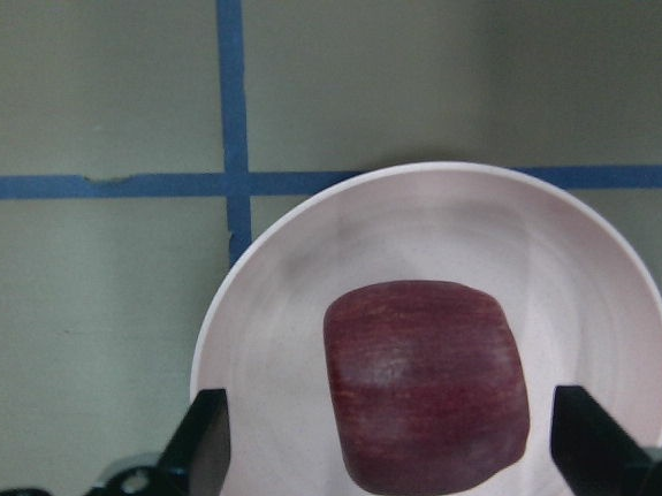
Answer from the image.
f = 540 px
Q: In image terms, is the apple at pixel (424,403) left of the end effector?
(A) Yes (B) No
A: B
